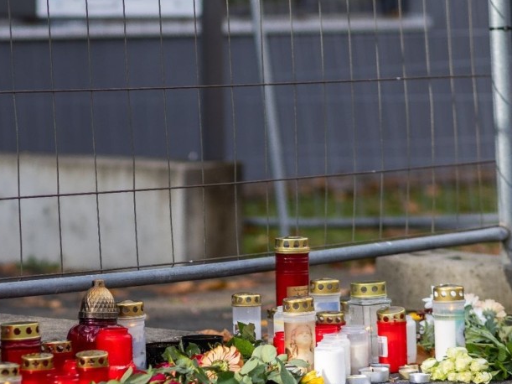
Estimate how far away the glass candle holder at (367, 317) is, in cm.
532.0
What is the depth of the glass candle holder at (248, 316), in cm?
513.7
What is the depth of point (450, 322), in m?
5.328
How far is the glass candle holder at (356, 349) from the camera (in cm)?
519.9
